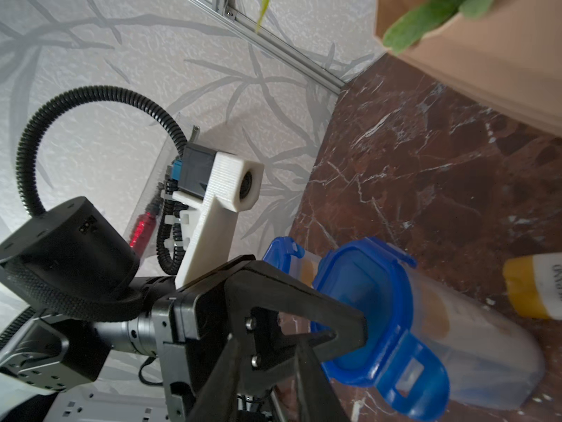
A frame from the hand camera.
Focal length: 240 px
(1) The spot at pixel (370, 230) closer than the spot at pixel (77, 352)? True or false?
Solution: False
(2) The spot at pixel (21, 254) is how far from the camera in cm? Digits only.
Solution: 12.2
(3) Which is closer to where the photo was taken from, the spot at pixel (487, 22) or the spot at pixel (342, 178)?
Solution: spot at pixel (487, 22)
